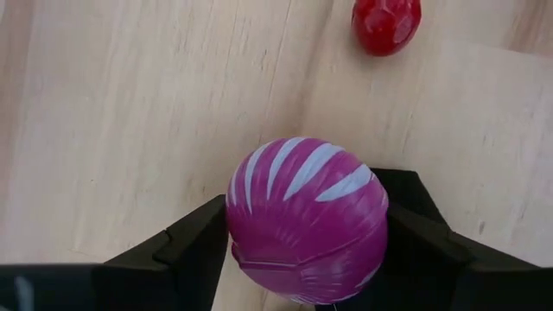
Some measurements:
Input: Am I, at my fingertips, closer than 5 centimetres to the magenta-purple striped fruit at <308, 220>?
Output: Yes.
